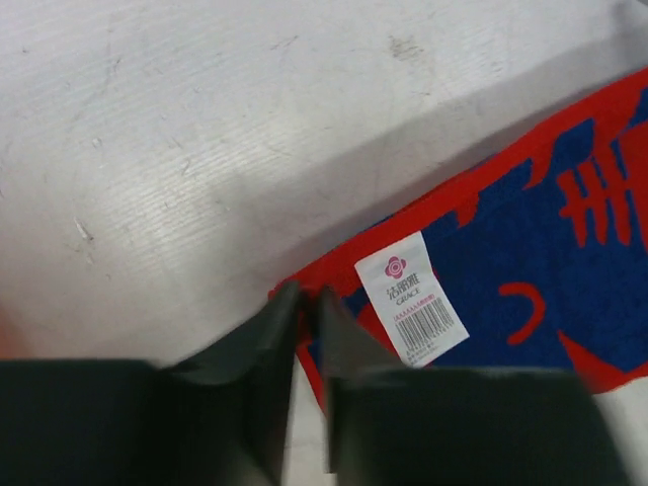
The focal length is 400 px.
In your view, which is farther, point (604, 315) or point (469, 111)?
point (604, 315)

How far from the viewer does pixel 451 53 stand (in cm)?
22.3

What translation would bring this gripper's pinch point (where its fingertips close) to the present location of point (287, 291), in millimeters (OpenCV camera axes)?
(-7, -2, -15)

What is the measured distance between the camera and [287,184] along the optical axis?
0.704 feet

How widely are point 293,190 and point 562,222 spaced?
0.168m

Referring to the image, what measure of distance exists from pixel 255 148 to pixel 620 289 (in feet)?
0.811

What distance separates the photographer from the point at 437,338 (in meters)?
0.237

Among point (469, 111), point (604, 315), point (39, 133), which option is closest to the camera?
point (39, 133)

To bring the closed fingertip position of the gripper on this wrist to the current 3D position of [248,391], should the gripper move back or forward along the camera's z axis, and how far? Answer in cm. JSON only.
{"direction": "back", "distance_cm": 8.8}

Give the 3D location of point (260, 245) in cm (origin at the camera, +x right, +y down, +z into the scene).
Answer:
(-3.3, -0.1, 21.6)

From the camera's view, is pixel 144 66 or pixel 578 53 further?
pixel 578 53

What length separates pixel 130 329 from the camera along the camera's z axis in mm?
208

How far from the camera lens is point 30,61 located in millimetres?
185

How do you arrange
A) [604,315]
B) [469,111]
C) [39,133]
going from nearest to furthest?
[39,133]
[469,111]
[604,315]

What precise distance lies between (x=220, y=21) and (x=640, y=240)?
28.5 centimetres

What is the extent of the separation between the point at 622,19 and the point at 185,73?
0.855 ft

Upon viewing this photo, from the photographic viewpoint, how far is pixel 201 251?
0.210 meters

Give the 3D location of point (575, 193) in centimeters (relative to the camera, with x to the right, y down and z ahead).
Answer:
(15.6, -3.3, 24.3)

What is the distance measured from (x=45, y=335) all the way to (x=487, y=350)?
24.9cm

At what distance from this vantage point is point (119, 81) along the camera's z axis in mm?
193

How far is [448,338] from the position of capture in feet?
0.785

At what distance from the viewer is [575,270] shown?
0.251 meters

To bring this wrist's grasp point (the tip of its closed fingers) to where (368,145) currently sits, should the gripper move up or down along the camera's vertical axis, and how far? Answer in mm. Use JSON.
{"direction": "up", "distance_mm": 74}

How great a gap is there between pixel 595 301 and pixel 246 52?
0.260 meters

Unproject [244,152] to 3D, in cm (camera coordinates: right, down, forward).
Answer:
(-4.1, -5.0, 20.8)

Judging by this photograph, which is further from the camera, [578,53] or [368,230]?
[578,53]

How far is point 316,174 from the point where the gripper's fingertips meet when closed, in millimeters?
88
